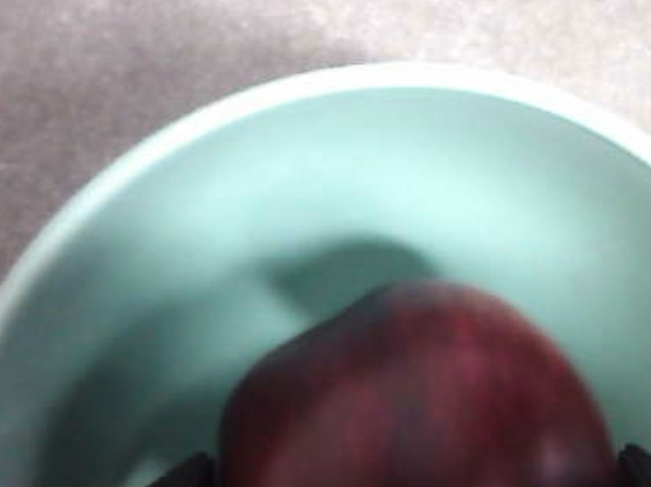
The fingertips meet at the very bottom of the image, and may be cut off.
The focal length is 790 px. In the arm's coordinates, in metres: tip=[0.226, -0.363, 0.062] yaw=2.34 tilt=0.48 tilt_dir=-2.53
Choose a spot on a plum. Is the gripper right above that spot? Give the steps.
Plum: at (418, 473)
Spot straight below the gripper: (426, 472)
Offset right in the image ~ -0.003 m
Offset up in the image ~ 0.003 m
Image right, in the arm's axes = (cos(yaw), sin(yaw)) = (cos(2.34), sin(2.34)) = (-0.696, 0.718)
Image up, in the arm's axes = (-sin(yaw), cos(yaw)) = (-0.718, -0.696)
Move = offset right * image right + offset up * image up = -0.003 * (-0.696, 0.718) + 0.003 * (-0.718, -0.696) = (0.000, -0.004) m
New position = tip + move = (0.226, -0.363) + (0.000, -0.004) = (0.226, -0.367) m
Length of the move = sqrt(0.000**2 + (-0.004)**2) = 0.004 m
Lined up (within 0.02 m)? 0.004 < 0.02, so yes
